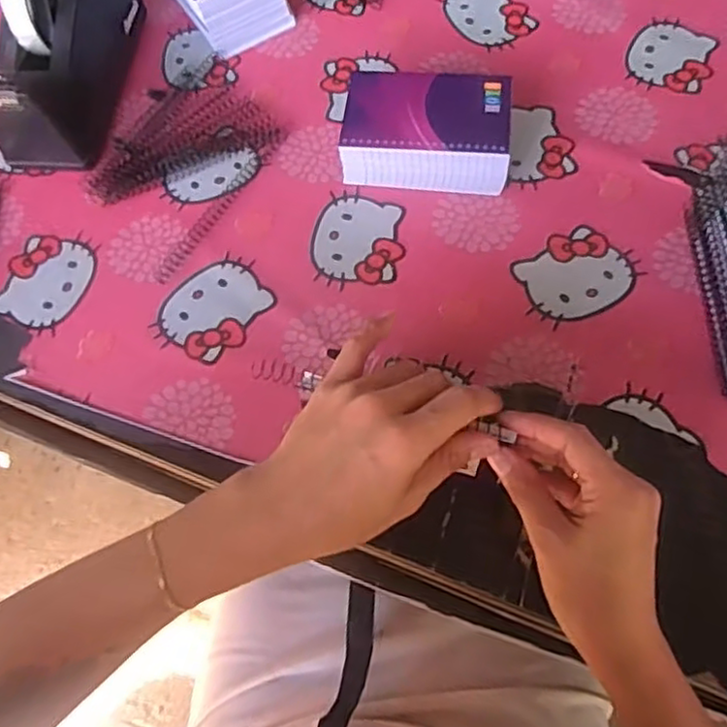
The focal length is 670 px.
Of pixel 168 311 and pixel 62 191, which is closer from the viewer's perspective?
pixel 168 311

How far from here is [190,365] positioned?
1.680ft

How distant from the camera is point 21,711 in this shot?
35.9 centimetres

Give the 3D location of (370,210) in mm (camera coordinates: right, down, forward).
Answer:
(6, -128, 549)

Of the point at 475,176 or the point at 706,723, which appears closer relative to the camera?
the point at 706,723

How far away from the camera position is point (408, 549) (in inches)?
17.60

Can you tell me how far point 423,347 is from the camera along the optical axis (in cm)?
50.0

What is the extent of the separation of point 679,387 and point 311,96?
0.402m

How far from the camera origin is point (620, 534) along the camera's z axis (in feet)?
1.154

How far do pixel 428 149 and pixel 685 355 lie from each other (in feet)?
0.798

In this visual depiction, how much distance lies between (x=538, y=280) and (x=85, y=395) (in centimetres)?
35.3

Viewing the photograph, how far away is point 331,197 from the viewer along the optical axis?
0.557m

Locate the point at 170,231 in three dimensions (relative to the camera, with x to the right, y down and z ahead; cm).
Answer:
(-16.0, -11.2, 55.6)

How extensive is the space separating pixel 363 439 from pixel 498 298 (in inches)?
8.32

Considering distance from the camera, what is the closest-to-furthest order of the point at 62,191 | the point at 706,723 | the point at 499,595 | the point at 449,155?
1. the point at 706,723
2. the point at 499,595
3. the point at 449,155
4. the point at 62,191

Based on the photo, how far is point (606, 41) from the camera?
23.48 inches

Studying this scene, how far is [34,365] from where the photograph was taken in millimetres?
523

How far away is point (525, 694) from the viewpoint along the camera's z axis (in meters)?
0.559

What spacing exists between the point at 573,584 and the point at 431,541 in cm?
11.3

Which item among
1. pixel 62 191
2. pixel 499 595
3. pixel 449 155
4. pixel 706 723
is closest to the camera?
pixel 706 723

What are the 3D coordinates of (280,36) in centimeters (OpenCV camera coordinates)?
(-8.1, -32.2, 63.6)

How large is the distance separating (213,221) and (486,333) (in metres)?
0.245

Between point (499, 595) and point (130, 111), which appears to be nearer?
point (499, 595)
